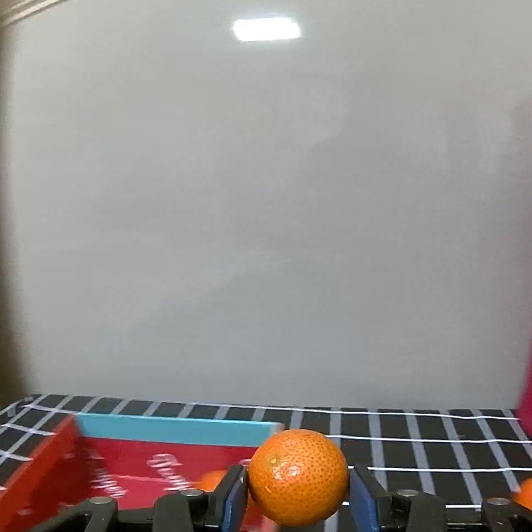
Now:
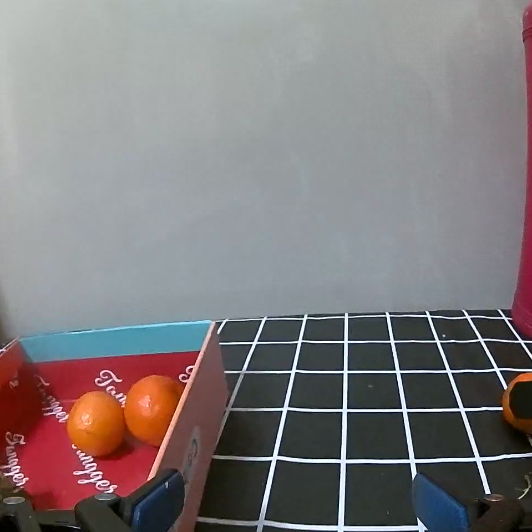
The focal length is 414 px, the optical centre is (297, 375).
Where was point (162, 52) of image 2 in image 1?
[220, 137]
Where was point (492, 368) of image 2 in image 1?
[504, 468]
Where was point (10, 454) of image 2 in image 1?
hidden
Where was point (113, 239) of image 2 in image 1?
[153, 314]
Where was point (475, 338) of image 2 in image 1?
[487, 438]
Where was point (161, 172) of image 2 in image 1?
[208, 257]
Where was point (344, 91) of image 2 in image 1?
[388, 201]
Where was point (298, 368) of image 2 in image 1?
hidden
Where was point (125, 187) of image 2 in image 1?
[170, 266]
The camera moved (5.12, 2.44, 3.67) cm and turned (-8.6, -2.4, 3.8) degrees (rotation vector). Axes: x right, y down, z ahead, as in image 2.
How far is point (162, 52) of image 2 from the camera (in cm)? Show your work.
Match in image 1: (220, 137)
Lens distortion: too large to triangulate
Depth ≈ 30.3 cm
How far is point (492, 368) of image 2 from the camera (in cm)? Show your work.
Match in image 1: (504, 468)
Lens distortion: too large to triangulate
Depth ≈ 29.4 cm
